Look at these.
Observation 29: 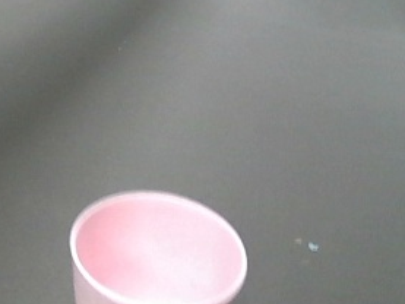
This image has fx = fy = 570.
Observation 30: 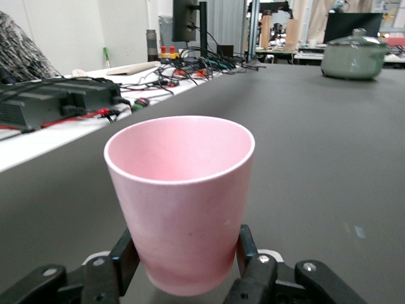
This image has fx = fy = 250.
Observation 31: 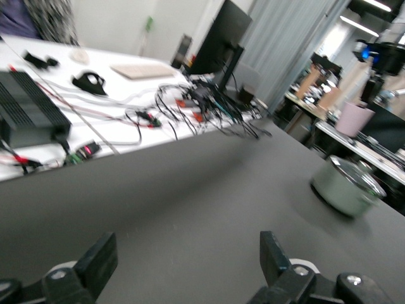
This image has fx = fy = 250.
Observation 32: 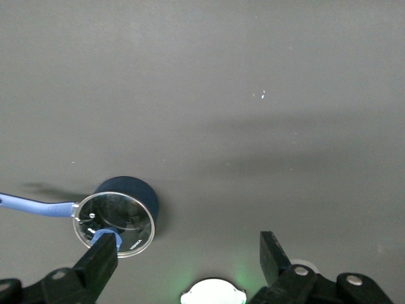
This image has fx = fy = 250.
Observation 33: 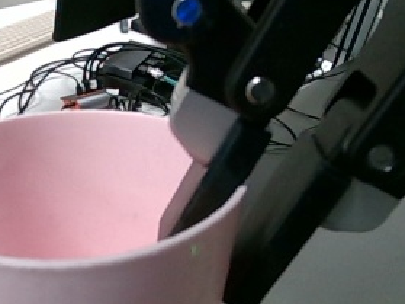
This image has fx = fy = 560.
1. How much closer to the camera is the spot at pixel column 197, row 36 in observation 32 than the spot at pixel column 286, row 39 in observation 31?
1870 millimetres.
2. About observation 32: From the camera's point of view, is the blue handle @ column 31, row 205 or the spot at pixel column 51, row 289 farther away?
The blue handle @ column 31, row 205.
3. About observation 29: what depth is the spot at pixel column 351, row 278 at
374 millimetres.
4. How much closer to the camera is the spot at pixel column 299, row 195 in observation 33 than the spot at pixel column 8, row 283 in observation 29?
186 millimetres.
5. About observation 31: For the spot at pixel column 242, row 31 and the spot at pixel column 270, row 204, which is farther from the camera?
The spot at pixel column 242, row 31.
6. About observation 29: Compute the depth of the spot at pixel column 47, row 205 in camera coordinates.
379 millimetres.
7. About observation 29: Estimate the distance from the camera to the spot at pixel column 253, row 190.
440 millimetres.
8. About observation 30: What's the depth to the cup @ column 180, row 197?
89 millimetres.
